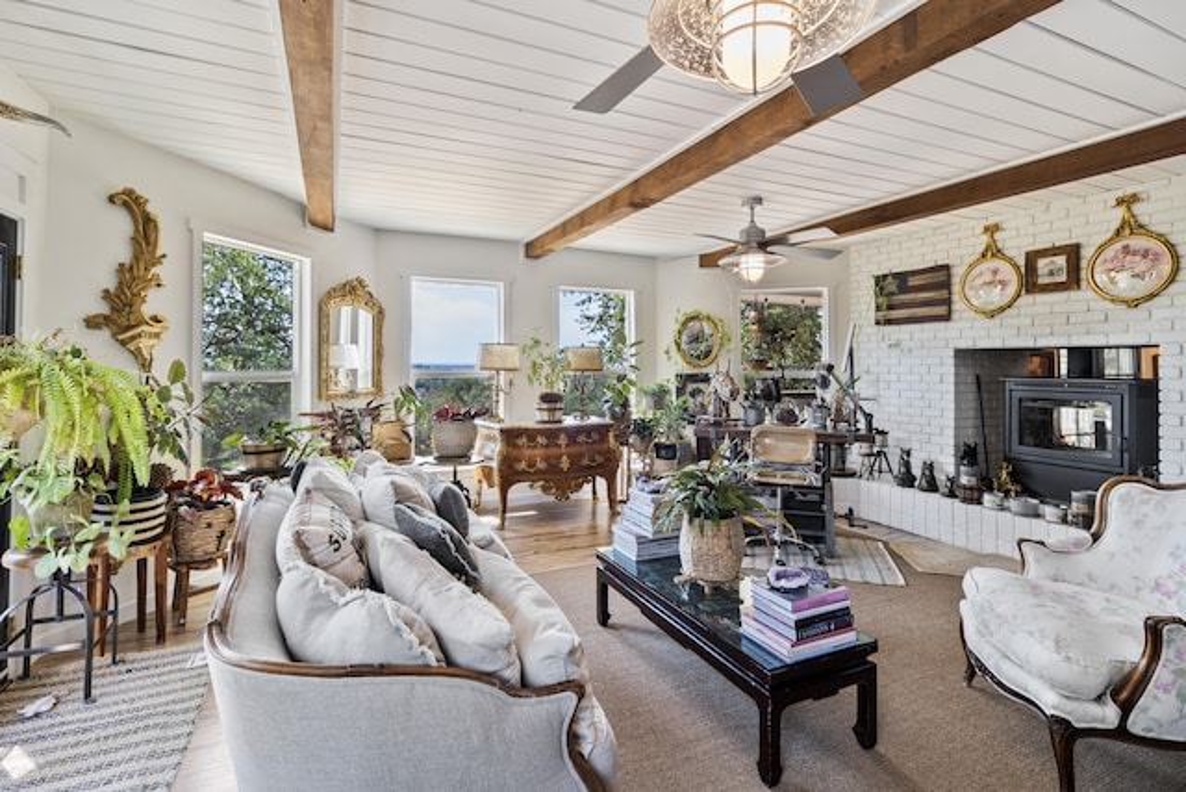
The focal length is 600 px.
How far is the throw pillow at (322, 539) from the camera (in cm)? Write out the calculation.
Edge pixels: (297, 495), (364, 586)
True size ~ 29.0 cm
Size in the image = sqrt((364 - 297)**2 + (586 - 495)**2) = 113 px
Depth = focal length * true size / size in the image = 600 * 29.0 / 113 = 154.0 cm
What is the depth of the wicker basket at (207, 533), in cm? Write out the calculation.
Edge pixels: (170, 529), (234, 529)
True size ~ 29.8 cm
Size in the image = 234 - 170 = 64 px
Depth = focal length * true size / size in the image = 600 * 29.8 / 64 = 279.4 cm
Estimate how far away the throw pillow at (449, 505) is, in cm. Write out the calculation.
Edge pixels: (428, 486), (469, 522)
True size ~ 20.7 cm
Size in the image = sqrt((469 - 428)**2 + (522 - 486)**2) = 55 px
Depth = focal length * true size / size in the image = 600 * 20.7 / 55 = 225.8 cm
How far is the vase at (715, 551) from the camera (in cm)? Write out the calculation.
Edge pixels: (711, 520), (711, 585)
True size ~ 24.8 cm
Size in the image = 585 - 520 = 65 px
Depth = focal length * true size / size in the image = 600 * 24.8 / 65 = 228.9 cm
